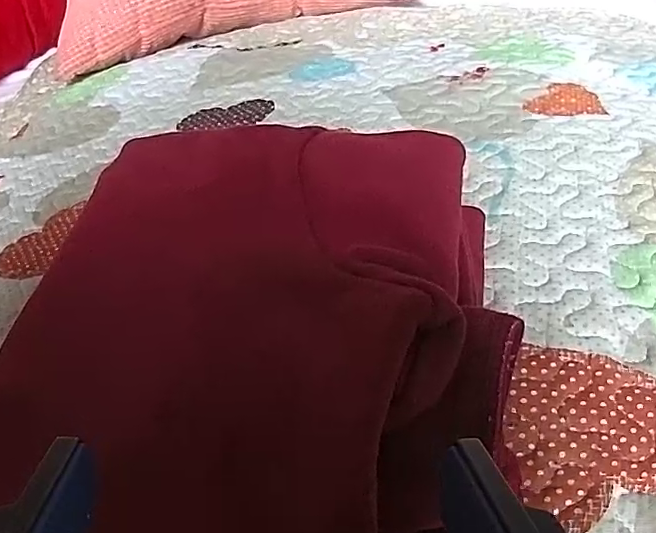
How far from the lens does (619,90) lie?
0.431 metres

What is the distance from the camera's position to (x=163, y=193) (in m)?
0.273

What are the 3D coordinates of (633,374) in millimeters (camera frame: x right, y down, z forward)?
(125, 42, 228)

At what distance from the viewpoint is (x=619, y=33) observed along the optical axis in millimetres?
537

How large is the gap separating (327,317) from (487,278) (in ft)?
0.436

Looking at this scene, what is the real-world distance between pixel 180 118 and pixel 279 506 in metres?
0.421

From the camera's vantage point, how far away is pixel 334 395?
0.507 ft

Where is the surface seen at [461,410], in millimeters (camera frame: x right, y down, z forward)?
(37, 39, 166)

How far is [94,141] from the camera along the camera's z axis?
19.47 inches

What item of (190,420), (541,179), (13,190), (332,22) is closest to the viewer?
(190,420)

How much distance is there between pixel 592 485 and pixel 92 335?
0.606 ft

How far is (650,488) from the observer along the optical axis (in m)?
0.188

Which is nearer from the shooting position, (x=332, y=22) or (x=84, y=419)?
(x=84, y=419)

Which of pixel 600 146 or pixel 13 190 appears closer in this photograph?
pixel 600 146

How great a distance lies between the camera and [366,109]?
17.90 inches

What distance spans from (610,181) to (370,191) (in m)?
0.177

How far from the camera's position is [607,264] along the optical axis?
0.930ft

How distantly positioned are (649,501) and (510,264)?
138 mm

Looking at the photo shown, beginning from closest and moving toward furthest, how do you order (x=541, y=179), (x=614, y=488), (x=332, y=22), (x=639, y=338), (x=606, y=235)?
(x=614, y=488) → (x=639, y=338) → (x=606, y=235) → (x=541, y=179) → (x=332, y=22)

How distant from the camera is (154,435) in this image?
16.7cm

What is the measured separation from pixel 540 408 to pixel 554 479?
3.1 centimetres

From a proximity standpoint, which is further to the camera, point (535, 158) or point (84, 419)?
point (535, 158)

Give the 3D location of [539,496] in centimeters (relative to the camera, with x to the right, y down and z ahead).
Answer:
(7.5, 7.8, 19.5)
